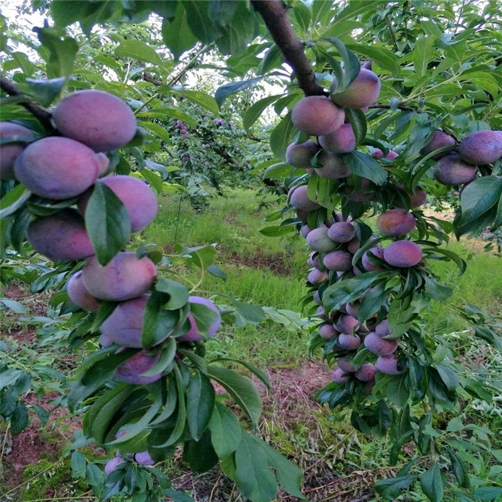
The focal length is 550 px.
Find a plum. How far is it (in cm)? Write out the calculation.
Pixel: (95, 120)
Edges: (54, 108), (135, 130)
Apparent span = sqrt((135 - 54)^2 + (130 - 108)^2) = 84 px
Actual span ≈ 5.0 cm
Depth = focal length * actual span / apparent span = 550 * 5.0 / 84 = 32.7 cm
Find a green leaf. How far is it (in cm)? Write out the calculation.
Pixel: (106, 223)
Edges: (101, 182), (109, 261)
Apparent span = sqrt((109 - 101)^2 + (261 - 182)^2) = 79 px
Actual span ≈ 4.5 cm
Depth = focal length * actual span / apparent span = 550 * 4.5 / 79 = 31.3 cm
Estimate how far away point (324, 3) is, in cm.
41.6
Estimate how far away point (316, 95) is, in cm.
43.1
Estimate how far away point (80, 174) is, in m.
0.317
